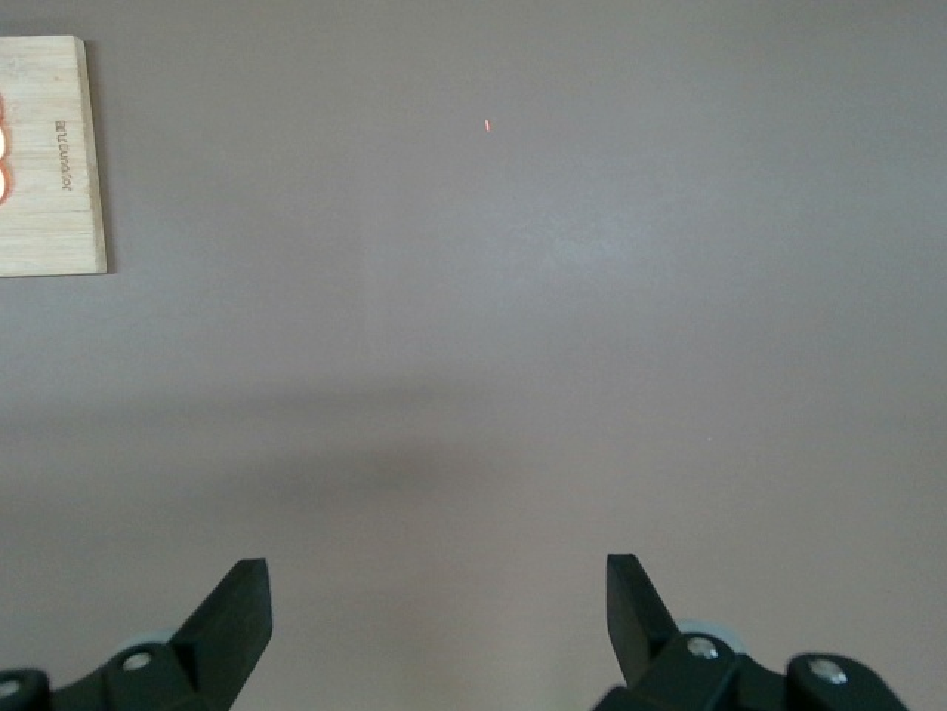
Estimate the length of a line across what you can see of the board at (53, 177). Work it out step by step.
Physical size ≈ 24.0 cm
Endpoints: (53, 36), (53, 274)
Apparent size = 274 - 36 = 238 px
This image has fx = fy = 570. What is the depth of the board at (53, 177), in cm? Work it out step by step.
Depth = focal length · physical size / apparent size = 570 · 24.0 / 238 = 57.5 cm
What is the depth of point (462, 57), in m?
0.584
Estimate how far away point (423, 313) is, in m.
0.613
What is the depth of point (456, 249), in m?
0.605
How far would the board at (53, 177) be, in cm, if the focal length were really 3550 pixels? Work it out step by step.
Depth = focal length · physical size / apparent size = 3550 · 24.0 / 238 = 358.0 cm
